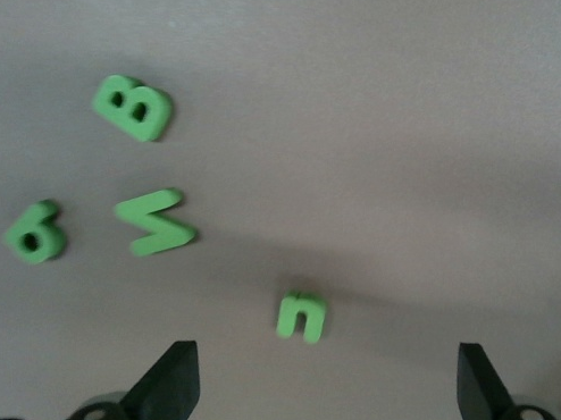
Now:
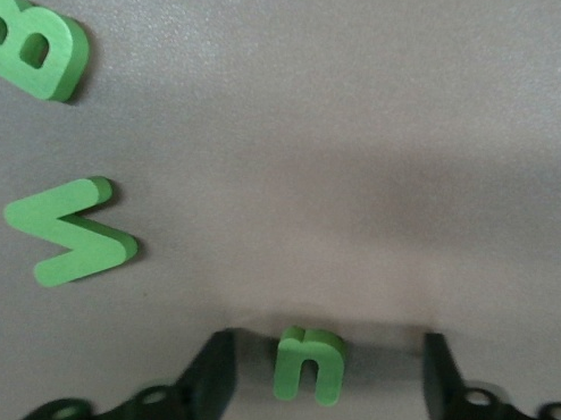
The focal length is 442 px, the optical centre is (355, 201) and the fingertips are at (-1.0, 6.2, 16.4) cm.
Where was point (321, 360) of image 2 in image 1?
[309, 312]
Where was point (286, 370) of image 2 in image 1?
[286, 317]
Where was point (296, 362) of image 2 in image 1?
[293, 313]
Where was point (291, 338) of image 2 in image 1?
[289, 297]
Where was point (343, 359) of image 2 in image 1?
[324, 312]
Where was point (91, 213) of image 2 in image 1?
[167, 211]
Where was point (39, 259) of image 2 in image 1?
[133, 238]
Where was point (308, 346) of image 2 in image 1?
[301, 303]
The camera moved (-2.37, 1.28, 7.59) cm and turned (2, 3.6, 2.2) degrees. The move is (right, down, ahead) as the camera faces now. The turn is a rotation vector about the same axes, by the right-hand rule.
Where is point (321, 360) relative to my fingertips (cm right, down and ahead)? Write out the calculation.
Same point in image 1: (309, 312)
Lens distortion: small
With the camera's turn undone = (309, 312) rotated by (-2, -3.6, -2.2) degrees = (285, 332)
Parallax in x = 285 − 321 = -36 px
Pixels from centre = 285 − 355 = -70 px
Depth = (focal length × move right − pixels from centre × move ahead) / parallax = (442 × (-2.37) − (-70) × 7.59) / (-36) = (-1047.54 − (-531.3)) / (-36) = -516.24 / (-36) = 14.3 cm
Right of the camera = (x − centre x) × depth / focal length = (321 − 355) × 14.3 / 442 = -1.1 cm
Down from the camera = (y − centre y) × depth / focal length = (360 − 201) × 14.3 / 442 = 5.1 cm
From the fingertips = (right, down, depth) − fingertips = (-1.1, 5.1, 14.3) − (-1.0, 6.2, 16.4) = (-0.1, -1.1, -2.1) cm
Would the fingertips close on that exact spot? maybe
